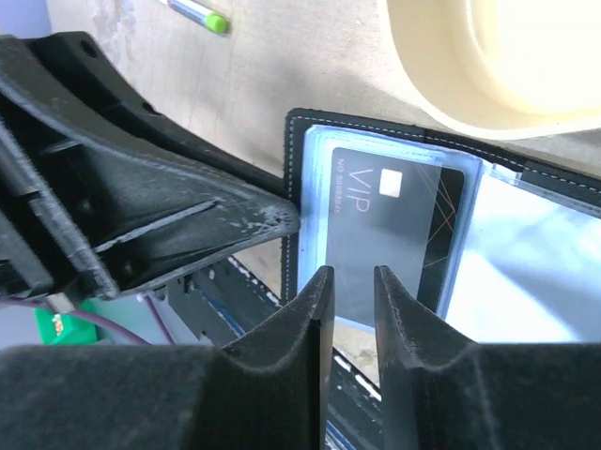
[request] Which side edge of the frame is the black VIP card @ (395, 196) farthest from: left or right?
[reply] left
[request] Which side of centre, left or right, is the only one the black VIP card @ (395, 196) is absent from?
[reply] left
